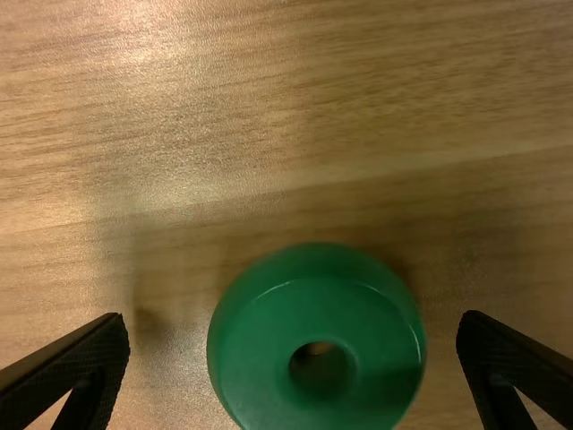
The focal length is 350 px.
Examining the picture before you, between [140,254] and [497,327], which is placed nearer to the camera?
[497,327]

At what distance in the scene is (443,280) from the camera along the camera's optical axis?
103 millimetres

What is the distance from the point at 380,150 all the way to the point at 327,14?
0.121 ft

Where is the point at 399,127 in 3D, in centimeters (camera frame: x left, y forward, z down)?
(-3.0, 9.4, -2.3)

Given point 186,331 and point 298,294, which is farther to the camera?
point 186,331

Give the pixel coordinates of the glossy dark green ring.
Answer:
(318,377)

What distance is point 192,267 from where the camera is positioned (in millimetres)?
100

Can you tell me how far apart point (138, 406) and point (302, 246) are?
0.246ft

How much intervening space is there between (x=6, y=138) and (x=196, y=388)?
0.291 feet

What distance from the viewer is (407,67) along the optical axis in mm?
91

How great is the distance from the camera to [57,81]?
3.51 inches

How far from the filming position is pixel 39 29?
0.284 feet

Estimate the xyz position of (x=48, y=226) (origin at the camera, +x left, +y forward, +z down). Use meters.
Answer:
(0.067, 0.097, 0.004)

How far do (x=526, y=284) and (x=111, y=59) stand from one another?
0.434 ft

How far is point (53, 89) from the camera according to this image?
0.089 m

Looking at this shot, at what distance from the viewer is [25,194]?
3.73 inches

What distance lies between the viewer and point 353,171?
0.096 meters

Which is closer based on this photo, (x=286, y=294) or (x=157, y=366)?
(x=286, y=294)
